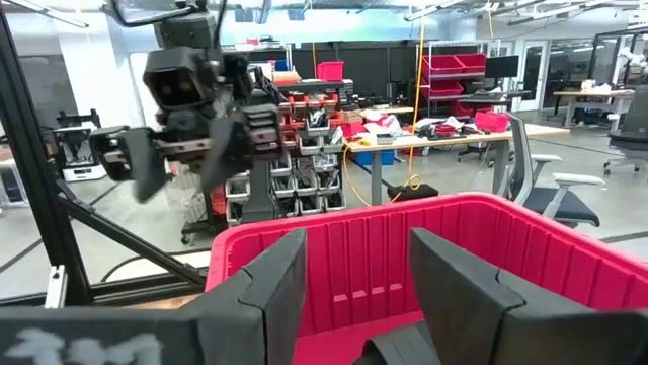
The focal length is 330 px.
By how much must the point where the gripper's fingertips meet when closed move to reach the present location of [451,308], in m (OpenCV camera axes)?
(0.019, 0.011, -0.033)

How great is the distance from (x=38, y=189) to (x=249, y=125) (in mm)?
455

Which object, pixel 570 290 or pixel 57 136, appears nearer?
pixel 570 290

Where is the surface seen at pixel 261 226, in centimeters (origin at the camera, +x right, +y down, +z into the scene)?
(-9.1, 6.2, 47.1)

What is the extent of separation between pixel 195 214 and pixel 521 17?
17.952 ft

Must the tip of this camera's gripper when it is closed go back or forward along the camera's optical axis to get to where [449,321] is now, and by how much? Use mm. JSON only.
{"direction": "back", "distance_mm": 31}

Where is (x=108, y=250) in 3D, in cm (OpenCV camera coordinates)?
(-175.9, 54.6, 263.8)

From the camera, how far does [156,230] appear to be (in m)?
2.878

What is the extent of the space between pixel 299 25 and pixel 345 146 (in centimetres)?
302.0

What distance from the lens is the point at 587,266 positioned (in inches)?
14.49

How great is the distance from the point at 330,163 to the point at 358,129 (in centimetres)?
52.3

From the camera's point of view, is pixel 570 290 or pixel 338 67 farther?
pixel 338 67

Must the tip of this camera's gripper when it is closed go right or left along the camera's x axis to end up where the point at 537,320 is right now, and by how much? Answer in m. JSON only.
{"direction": "right", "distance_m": 0.022}

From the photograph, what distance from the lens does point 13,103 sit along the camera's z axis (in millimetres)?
491

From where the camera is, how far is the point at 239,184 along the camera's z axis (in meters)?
2.231

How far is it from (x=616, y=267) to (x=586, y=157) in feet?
15.222

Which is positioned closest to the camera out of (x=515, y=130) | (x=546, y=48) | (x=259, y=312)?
(x=259, y=312)

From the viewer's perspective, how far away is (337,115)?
88.83 inches

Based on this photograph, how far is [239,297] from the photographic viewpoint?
61 millimetres

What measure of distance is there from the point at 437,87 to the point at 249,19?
277.0cm

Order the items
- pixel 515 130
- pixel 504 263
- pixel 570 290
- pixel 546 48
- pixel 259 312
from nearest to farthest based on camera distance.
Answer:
pixel 259 312, pixel 570 290, pixel 504 263, pixel 515 130, pixel 546 48

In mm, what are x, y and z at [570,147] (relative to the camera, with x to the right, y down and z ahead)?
(3320, -488, 4389)

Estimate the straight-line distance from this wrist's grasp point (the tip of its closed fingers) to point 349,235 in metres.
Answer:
0.400

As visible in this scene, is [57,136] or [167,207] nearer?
[167,207]

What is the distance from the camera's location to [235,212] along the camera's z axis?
2.297m

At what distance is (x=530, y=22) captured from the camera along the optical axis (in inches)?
198.30

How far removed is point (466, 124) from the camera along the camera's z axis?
2.717 m
